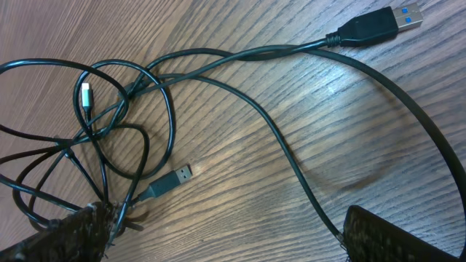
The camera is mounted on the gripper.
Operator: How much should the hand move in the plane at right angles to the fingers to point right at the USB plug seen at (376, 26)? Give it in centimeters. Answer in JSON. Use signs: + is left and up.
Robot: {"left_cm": -8.2, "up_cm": 6.9}
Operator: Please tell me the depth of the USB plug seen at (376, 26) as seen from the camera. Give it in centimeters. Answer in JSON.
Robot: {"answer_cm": 13.3}
